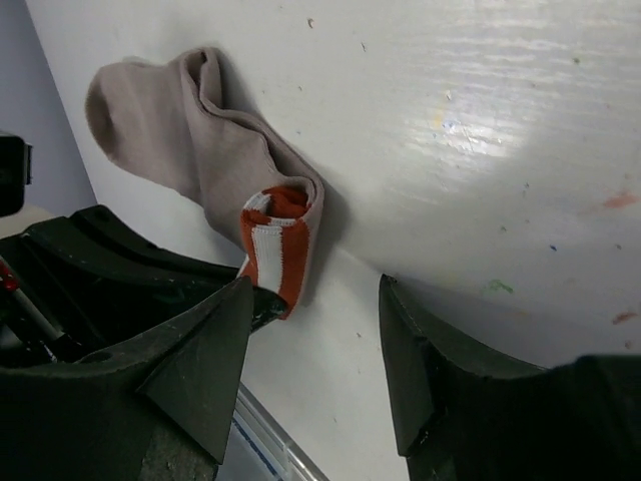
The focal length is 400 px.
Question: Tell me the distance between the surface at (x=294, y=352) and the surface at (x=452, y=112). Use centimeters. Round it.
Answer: They're about 18 cm apart.

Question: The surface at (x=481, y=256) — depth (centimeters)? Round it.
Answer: It's about 11 cm away.

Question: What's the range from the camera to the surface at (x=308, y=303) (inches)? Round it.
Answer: Depth: 8 in.

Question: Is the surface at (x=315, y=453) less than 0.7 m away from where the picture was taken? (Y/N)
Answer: Y

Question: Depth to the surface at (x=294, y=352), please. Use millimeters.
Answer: 237 mm.

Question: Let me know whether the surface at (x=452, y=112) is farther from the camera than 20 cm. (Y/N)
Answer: N

